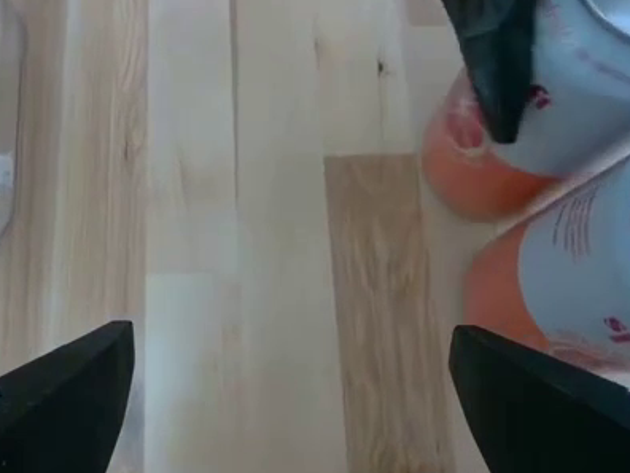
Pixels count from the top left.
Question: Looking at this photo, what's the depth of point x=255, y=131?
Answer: around 26 cm

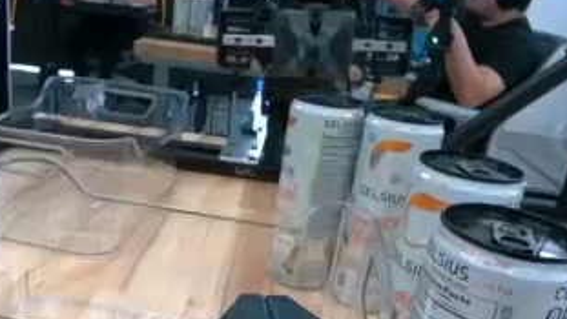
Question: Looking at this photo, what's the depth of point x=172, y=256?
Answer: around 52 cm

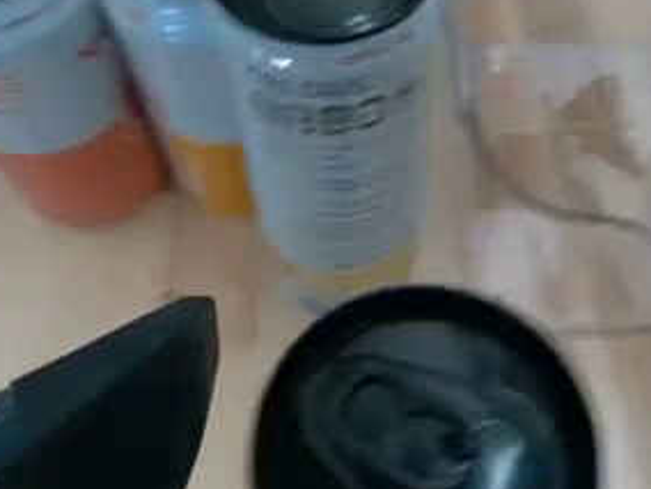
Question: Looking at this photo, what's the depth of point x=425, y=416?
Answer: around 12 cm

